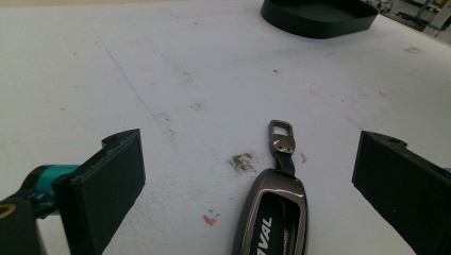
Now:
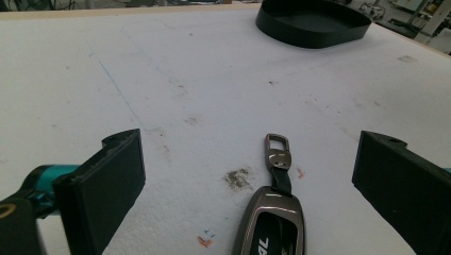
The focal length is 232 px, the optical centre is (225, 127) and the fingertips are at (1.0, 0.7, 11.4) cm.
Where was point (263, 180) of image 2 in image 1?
[266, 164]
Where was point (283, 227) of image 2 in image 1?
[286, 208]
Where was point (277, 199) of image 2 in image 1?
[280, 181]
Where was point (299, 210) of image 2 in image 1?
[302, 192]
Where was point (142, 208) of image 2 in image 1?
[148, 188]
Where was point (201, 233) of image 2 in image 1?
[206, 212]
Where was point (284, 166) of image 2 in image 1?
[288, 150]
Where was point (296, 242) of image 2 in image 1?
[298, 222]
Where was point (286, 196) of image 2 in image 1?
[290, 178]
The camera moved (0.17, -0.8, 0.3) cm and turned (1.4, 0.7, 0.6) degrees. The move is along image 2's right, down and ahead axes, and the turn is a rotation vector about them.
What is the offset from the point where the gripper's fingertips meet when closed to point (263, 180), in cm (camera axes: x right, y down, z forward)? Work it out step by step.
Same point in image 1: (266, 164)
Lens distortion: small
Without the rotation = (266, 164) rotated by (-1.4, -0.7, -0.6) degrees = (264, 169)
Disparity in y = 169 − 180 = -11 px
Pixels from centre = 169 − 127 = 42 px
Depth = (focal length × move down − pixels from centre × move ahead) ÷ disparity = (232 × (-0.8) − 42 × 0.3) ÷ (-11) = (-185.6 − 12.6) ÷ (-11) = -198.2 ÷ (-11) = 18.0 cm
Right of the camera = (x − centre x) × depth ÷ focal length = (263 − 225) × 18.0 ÷ 232 = 2.9 cm
Down from the camera = (y − centre y) × depth ÷ focal length = (180 − 127) × 18.0 ÷ 232 = 4.1 cm
From the fingertips = (right, down, depth) − fingertips = (2.9, 4.1, 18.0) − (1.0, 0.7, 11.4) = (1.9, 3.4, 6.6) cm
Between the fingers? no
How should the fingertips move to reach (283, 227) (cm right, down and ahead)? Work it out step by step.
Same point in image 1: (286, 208)
Lens distortion: small, but the point shifts too little to triangulate reliably
Depth by eye ≈ 14.9 cm
Right of the camera = (x − centre x) × depth ÷ focal length = (283 − 225) × 14.9 ÷ 232 = 3.7 cm
Down from the camera = (y − centre y) × depth ÷ focal length = (227 − 127) × 14.9 ÷ 232 = 6.4 cm
From the fingertips = (right, down, depth) − fingertips = (3.7, 6.4, 14.9) − (1.0, 0.7, 11.4) = (2.7, 5.7, 3.5) cm
Between the fingers? no
